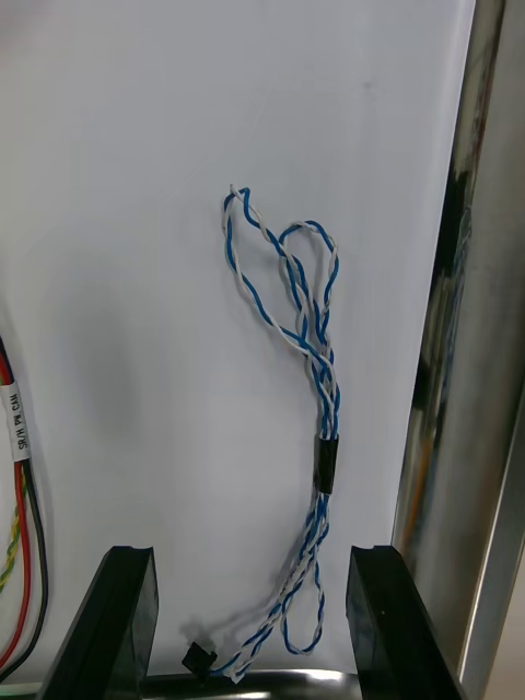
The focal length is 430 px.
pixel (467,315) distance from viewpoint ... 5 in
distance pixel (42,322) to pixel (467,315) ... 5 in
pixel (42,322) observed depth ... 5 in
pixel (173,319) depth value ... 5 in
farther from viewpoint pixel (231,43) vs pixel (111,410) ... Pixel (111,410)
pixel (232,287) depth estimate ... 5 in
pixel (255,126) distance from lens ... 4 in
